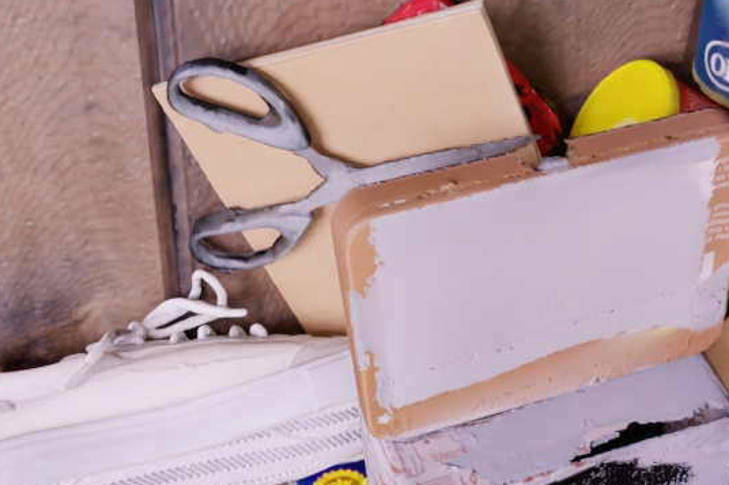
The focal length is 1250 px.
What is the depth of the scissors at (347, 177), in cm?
55.6
